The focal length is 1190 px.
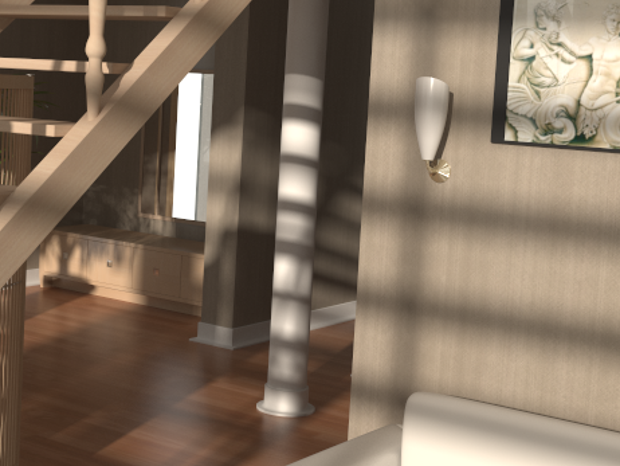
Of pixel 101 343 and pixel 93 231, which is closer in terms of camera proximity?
pixel 101 343

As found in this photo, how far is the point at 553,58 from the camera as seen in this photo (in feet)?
12.5

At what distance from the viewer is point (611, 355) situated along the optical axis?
12.5 ft

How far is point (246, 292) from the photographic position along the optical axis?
754cm

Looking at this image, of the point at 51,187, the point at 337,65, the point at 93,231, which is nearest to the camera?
the point at 51,187

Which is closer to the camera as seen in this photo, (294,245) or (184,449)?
(184,449)

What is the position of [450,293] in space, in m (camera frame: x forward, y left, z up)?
(4.08, -0.47, -0.20)

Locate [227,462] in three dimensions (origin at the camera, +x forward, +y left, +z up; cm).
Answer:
(524, 36, -100)

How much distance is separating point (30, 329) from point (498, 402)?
432 centimetres

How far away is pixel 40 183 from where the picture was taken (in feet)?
9.58

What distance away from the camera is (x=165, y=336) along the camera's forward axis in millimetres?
7665

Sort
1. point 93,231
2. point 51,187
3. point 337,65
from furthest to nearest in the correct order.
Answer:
point 93,231, point 337,65, point 51,187

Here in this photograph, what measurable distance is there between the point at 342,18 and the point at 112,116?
17.1 feet

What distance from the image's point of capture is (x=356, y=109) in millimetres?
8402

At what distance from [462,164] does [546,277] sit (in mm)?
466

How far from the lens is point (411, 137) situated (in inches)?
162

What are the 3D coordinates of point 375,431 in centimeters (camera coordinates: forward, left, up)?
(384, -20, -63)

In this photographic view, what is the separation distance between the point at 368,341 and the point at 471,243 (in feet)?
1.79

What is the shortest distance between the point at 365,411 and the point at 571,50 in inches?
57.4

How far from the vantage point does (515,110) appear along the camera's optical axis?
3893mm

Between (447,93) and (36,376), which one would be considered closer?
(447,93)

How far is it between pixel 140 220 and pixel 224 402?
10.8 ft

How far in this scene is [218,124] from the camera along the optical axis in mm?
7408
